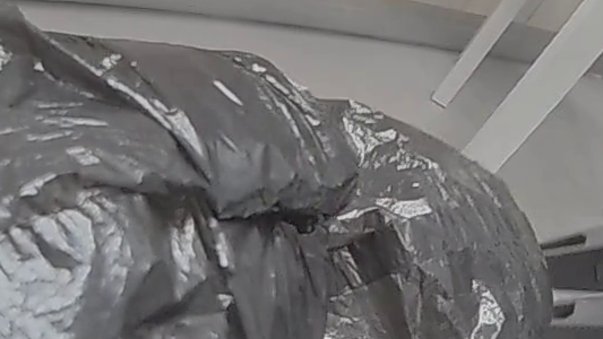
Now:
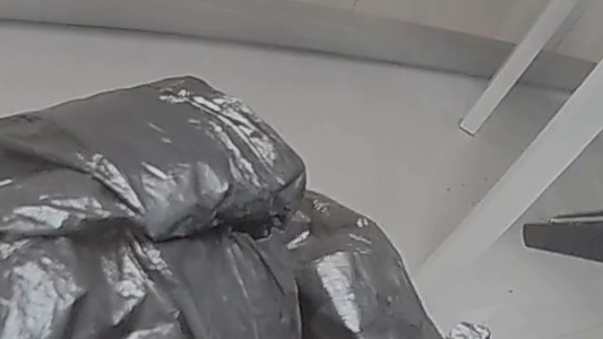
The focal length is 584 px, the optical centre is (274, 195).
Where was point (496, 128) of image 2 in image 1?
[467, 100]
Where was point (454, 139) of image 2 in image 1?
[426, 111]
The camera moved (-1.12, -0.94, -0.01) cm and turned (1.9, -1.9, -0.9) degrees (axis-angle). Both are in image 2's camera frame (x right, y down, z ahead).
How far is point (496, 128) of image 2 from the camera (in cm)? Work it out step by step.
In image 1: (467, 100)
Lens distortion: too large to triangulate
Depth ≈ 86.4 cm
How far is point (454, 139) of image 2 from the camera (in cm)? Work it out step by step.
In image 1: (426, 111)
Lens distortion: small
Without the rotation = (426, 111) rotated by (-1.9, 1.9, 0.9) degrees = (447, 133)
Shift in x = 447 - 454 = -7 px, too small to triangulate
Depth ≈ 80.5 cm
